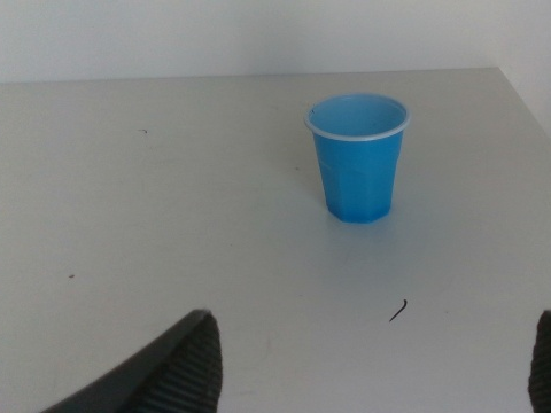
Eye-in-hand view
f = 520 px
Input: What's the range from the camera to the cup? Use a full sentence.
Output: The cup is at a depth of 33.9 cm.
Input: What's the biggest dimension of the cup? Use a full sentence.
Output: Along its longest axis, the cup measures 9.5 cm.
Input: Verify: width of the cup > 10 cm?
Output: No
